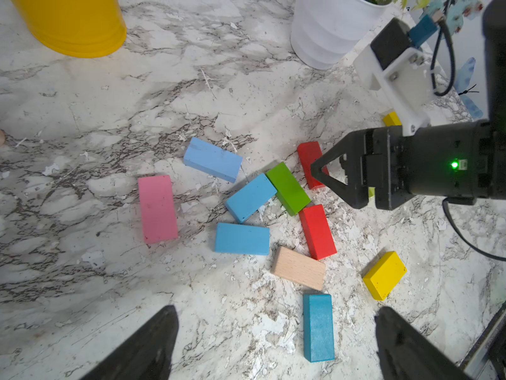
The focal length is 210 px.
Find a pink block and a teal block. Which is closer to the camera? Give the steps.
Pink block: at (157, 209), depth ≈ 20.6 cm
Teal block: at (318, 327), depth ≈ 22.9 cm
Compare the depths: 20.6 < 22.9
Closer: pink block
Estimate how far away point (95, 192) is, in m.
0.21
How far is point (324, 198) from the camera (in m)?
0.30
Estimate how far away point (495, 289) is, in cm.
36.7
